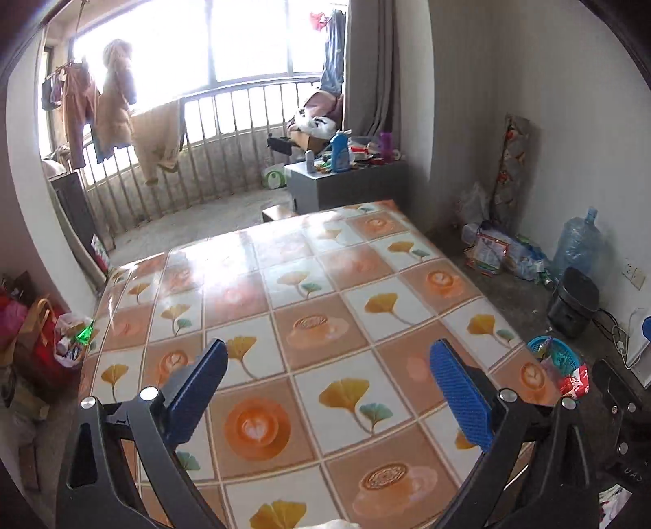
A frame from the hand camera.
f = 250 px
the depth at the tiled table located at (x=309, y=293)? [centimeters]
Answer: 35.5 cm or so.
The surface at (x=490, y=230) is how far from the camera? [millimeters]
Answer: 1221 mm, roughly.
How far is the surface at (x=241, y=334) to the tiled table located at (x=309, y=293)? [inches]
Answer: It comes to 4.4 in.
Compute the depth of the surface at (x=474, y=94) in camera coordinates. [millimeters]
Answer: Roughly 994 mm.
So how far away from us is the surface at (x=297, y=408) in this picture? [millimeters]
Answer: The surface at (x=297, y=408) sits about 223 mm away.
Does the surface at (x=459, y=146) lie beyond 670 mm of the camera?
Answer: yep
